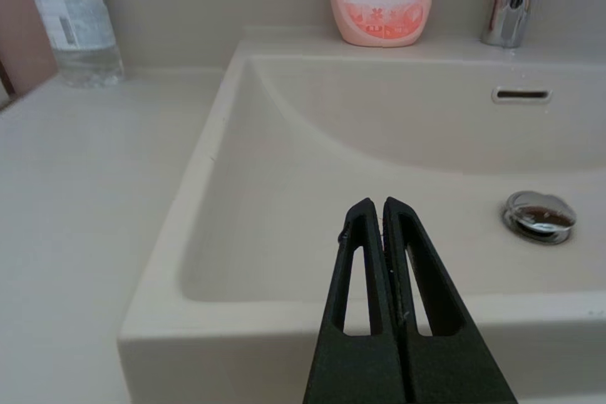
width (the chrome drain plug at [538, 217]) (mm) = 66
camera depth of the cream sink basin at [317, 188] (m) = 0.379
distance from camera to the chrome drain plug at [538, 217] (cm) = 39.0
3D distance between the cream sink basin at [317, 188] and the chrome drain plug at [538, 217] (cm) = 21.5
